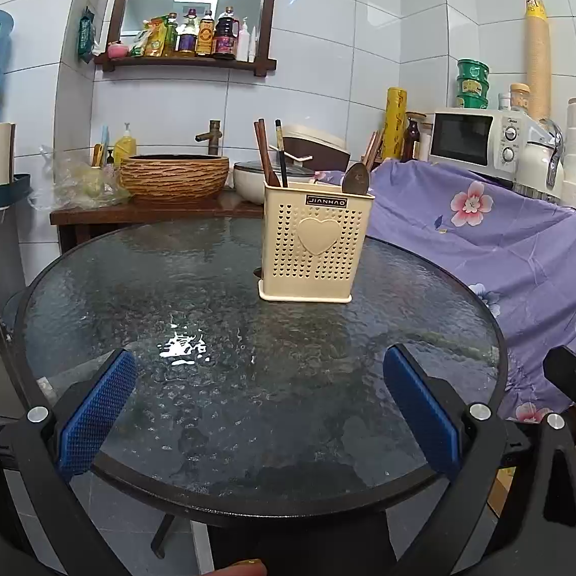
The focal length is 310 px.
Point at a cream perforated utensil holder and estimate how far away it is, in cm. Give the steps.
Position in the image: (315, 226)
Edges: (263, 239), (361, 246)
Span in the image = sqrt((361 - 263)^2 + (246 - 239)^2) = 98 px
Actual span: about 13.3 cm
Distance = focal length * actual span / span in the image = 310 * 13.3 / 98 = 42.1 cm
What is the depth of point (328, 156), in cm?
116.9
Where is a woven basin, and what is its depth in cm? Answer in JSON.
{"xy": [169, 178], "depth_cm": 88.5}
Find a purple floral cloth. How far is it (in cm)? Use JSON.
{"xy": [456, 217], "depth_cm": 85.2}
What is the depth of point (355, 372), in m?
0.298
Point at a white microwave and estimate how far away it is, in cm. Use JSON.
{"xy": [484, 141], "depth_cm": 82.2}
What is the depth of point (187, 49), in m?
1.018
